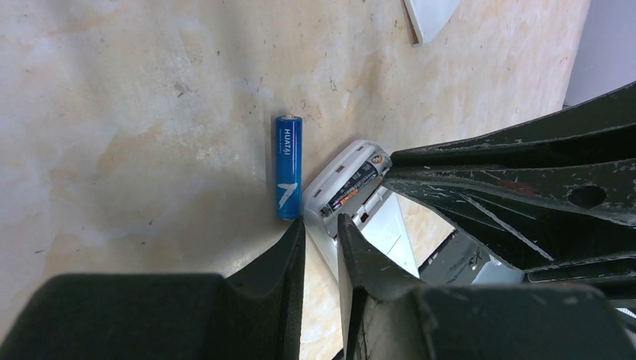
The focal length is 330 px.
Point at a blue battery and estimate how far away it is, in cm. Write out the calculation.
Pixel: (288, 123)
Endpoints: (288, 115), (288, 219)
Size in pixels = 219 - 115 = 104 px
Actual size ≈ 4.3 cm
Depth = focal length · actual size / size in pixels = 330 · 4.3 / 104 = 13.6 cm
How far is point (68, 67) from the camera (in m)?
0.078
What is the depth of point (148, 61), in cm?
9.1
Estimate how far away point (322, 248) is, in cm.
16.4
